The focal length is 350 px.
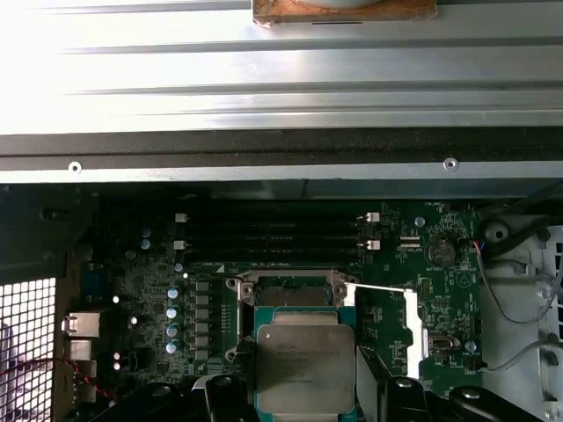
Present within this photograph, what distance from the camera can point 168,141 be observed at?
12.7 cm

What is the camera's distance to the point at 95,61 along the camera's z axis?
31.6 centimetres

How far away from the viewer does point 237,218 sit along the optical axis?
275 millimetres

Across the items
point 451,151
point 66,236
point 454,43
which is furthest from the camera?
point 454,43

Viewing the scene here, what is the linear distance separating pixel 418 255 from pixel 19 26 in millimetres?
410

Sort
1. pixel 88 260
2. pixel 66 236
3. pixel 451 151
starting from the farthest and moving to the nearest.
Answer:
pixel 88 260 > pixel 66 236 > pixel 451 151

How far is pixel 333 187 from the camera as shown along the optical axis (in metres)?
0.228

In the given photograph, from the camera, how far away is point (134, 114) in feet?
1.018

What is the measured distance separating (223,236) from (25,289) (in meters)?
0.131

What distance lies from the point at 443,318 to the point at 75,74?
1.245ft

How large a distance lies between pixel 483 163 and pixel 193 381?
9.73 inches

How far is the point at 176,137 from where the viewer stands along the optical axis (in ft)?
0.417

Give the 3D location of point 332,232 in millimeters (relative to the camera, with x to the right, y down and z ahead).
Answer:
(40, 13, 270)

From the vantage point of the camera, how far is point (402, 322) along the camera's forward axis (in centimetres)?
26.5

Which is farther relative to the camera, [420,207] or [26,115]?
[26,115]

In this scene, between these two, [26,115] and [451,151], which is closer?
[451,151]

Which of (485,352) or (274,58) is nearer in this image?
(485,352)

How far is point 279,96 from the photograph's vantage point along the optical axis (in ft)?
1.006

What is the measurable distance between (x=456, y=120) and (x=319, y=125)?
11.8 cm

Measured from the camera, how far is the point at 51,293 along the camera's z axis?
0.774 feet

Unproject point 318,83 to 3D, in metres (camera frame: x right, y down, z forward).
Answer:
(0.033, -0.117, 0.306)

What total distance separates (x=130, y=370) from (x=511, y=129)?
28.5 cm

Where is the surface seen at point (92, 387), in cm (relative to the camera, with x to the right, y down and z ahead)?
(-13.9, 12.8, 25.6)
